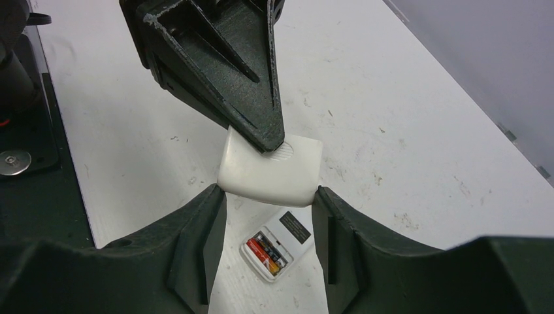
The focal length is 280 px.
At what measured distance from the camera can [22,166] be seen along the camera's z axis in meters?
0.281

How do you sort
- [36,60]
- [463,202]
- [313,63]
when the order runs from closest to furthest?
1. [36,60]
2. [463,202]
3. [313,63]

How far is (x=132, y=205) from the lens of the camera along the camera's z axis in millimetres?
298

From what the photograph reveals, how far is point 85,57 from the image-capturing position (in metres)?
0.376

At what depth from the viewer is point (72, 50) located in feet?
1.233

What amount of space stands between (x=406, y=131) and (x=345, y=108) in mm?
113

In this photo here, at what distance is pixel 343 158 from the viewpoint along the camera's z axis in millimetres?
410

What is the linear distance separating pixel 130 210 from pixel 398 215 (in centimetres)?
33.4

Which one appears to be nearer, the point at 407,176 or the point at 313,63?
the point at 407,176

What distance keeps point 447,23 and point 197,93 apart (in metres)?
0.707

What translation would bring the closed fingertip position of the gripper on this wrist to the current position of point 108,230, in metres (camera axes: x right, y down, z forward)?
(-0.162, 0.055, 0.130)

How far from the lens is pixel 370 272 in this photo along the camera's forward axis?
0.212 ft

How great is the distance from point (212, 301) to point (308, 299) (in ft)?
0.327

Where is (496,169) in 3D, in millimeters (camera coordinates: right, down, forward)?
(394, 22, 500)

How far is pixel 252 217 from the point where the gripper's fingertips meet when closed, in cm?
18.7

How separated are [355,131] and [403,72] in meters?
0.220

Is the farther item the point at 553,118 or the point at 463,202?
the point at 553,118

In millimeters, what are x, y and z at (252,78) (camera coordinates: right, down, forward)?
(-11, -39, 141)

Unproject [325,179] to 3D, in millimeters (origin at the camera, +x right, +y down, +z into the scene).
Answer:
(69, 31, 384)

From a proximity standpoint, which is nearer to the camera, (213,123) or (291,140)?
(291,140)

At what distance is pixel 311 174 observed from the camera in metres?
0.137

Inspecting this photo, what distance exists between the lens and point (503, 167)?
0.507 meters

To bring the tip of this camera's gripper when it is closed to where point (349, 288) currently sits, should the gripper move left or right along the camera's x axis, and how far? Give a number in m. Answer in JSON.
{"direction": "right", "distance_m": 0.024}

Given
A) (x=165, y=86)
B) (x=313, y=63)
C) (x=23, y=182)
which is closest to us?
(x=165, y=86)

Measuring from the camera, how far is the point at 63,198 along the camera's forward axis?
28.2 centimetres

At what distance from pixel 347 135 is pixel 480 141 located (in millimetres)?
289

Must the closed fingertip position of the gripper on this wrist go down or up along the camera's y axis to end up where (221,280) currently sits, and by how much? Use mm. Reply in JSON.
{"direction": "down", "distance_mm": 107}
